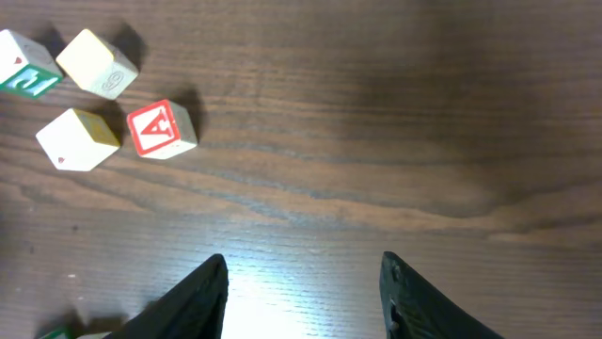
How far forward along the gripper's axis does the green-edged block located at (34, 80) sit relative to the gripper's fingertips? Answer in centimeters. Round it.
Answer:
15 centimeters.
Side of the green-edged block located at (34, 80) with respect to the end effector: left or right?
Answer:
Left.
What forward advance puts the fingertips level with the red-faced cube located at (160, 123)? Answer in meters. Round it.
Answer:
0.12 meters.
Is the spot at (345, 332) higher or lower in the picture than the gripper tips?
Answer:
Lower.
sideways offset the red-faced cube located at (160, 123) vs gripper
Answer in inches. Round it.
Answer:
4 inches to the left.
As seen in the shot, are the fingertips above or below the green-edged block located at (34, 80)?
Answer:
Below.
